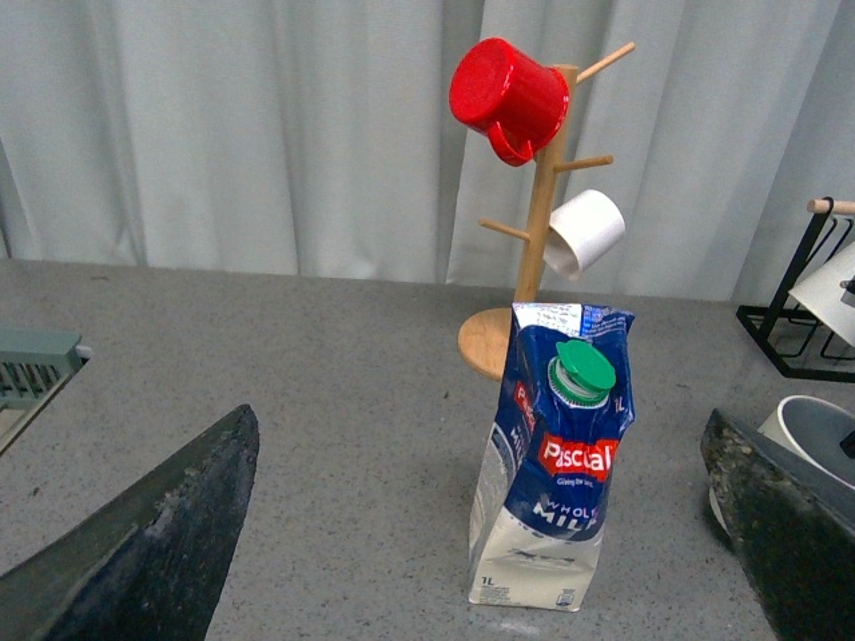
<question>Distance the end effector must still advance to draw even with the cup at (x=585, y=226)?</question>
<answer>approx. 41.2 centimetres</answer>
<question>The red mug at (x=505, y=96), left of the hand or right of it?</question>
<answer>right</answer>
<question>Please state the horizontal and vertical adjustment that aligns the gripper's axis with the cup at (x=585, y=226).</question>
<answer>right by 14.3 centimetres / down by 10.3 centimetres</answer>
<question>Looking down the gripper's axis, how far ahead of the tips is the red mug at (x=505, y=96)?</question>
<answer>approx. 34.1 centimetres</answer>
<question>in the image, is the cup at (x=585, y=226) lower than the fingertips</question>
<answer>no</answer>
